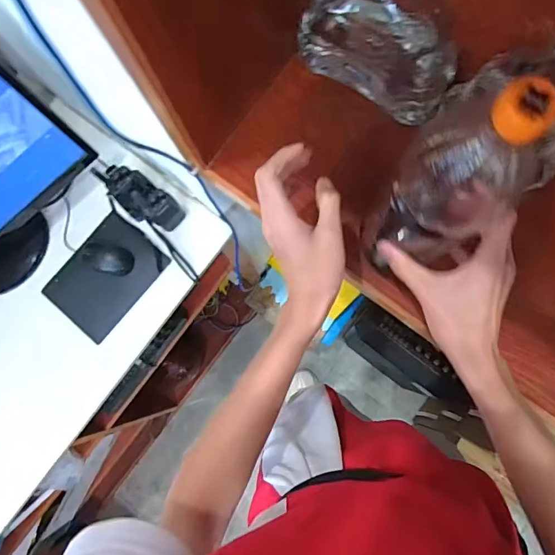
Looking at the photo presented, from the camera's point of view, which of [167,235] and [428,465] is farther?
[167,235]

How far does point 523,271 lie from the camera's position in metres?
0.503

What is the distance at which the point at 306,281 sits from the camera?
38.9 cm

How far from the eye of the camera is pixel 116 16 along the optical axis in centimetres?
33.4

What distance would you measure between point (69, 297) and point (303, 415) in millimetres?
471

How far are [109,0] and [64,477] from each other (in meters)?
0.954

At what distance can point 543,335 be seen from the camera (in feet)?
1.607

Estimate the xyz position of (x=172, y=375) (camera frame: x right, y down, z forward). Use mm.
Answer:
(-310, 293, 1295)

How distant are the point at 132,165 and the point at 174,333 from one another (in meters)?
0.346

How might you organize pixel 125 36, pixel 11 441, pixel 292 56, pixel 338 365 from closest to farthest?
pixel 125 36
pixel 292 56
pixel 11 441
pixel 338 365

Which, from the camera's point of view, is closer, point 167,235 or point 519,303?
point 519,303

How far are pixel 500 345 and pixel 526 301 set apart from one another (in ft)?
0.196

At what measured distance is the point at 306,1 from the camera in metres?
0.528

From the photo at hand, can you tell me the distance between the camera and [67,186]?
81.6cm

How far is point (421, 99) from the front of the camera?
510mm

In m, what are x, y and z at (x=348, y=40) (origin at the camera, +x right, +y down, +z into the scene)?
(0.077, -0.254, 0.493)

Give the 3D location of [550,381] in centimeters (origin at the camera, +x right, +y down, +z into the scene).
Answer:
(30.5, 11.7, 47.6)

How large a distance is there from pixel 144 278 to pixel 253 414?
44.9cm

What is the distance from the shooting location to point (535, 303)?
49.7 centimetres

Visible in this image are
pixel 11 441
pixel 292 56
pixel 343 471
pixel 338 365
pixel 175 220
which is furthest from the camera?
pixel 338 365

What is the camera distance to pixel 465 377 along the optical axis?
37.5 cm

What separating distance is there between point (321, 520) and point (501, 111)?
0.311m
